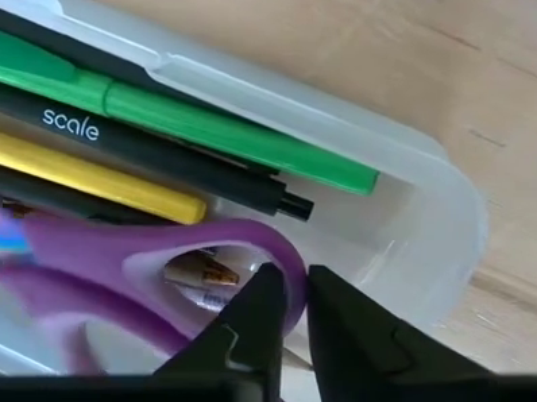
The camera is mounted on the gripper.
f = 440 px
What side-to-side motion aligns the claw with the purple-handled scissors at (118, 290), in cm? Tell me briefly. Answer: Estimate: 4.9 cm left.
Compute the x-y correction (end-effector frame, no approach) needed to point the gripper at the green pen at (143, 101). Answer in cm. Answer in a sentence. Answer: You'd go 4.1 cm left and 4.1 cm up.
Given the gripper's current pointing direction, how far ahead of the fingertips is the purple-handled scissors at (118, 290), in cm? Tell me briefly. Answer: Roughly 1.2 cm.
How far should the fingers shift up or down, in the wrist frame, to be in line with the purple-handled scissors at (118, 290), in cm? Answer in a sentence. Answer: Offset is 1.0 cm down.
